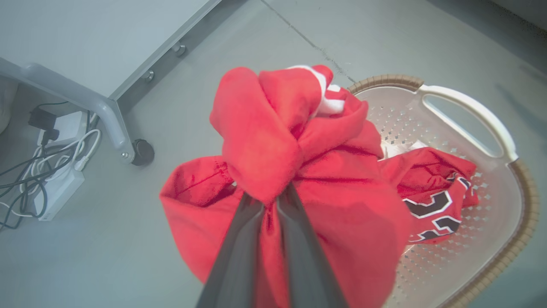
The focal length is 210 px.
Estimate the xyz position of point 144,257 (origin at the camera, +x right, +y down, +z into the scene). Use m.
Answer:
(-0.282, 0.241, 0.456)

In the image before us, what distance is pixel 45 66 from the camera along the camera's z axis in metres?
0.385

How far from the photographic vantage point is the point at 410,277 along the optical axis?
255 mm

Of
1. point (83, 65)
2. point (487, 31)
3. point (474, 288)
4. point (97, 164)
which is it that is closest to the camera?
point (474, 288)

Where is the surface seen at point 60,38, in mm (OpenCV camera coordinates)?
(-397, -211, 369)

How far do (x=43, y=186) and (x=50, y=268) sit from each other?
0.243 m

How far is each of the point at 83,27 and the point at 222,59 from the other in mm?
278

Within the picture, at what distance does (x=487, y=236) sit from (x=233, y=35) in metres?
0.603

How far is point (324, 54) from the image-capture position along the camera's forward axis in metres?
0.442

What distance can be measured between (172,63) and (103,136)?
0.296m

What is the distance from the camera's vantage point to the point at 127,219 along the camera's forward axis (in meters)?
0.498

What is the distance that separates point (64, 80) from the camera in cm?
42.1

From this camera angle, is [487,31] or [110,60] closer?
[487,31]

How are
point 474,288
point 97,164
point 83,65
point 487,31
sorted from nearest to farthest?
point 474,288 → point 487,31 → point 83,65 → point 97,164

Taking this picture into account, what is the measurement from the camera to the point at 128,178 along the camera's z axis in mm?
530

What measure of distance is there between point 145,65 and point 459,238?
683mm

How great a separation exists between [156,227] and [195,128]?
9.45 inches

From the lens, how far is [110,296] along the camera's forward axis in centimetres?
45.8

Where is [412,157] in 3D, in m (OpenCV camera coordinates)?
(0.170, 0.010, 0.248)

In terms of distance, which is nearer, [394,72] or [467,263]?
[467,263]

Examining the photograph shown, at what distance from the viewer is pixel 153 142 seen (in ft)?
1.752

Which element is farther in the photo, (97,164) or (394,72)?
(97,164)

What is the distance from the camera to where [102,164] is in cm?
57.3
